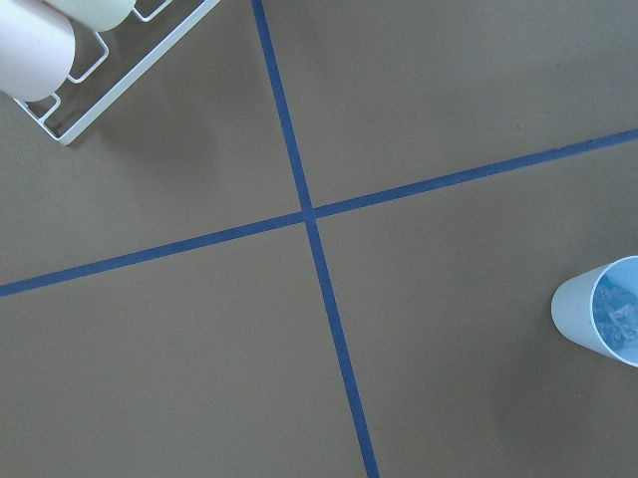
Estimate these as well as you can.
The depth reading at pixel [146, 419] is 15.6 in.
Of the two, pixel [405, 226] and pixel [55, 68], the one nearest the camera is pixel [55, 68].
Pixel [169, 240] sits 16.4 in from the camera.
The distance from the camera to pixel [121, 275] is 16.2 in.
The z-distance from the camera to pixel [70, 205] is 16.6 in.
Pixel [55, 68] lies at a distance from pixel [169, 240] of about 6.3 in.
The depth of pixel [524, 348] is 15.6 in.
